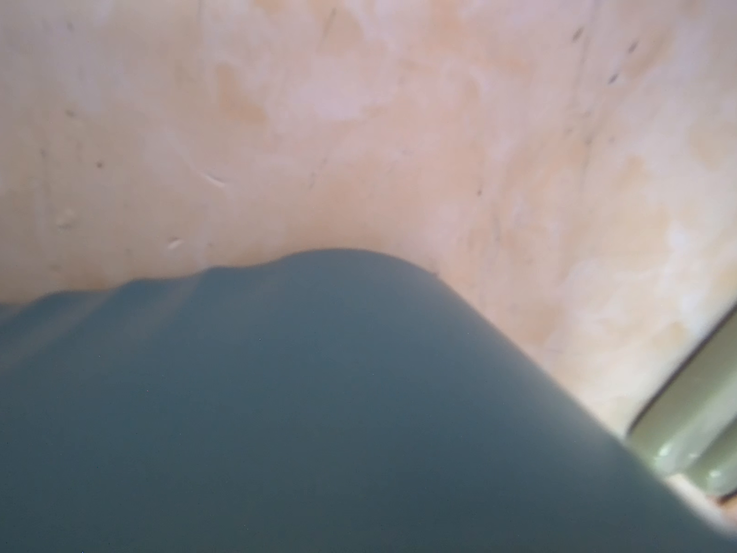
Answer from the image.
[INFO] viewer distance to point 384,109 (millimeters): 65
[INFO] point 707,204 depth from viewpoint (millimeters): 89
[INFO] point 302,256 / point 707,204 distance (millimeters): 107
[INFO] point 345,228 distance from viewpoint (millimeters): 74
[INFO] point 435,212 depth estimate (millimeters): 76
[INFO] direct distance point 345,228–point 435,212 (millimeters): 22
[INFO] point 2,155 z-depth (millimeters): 55
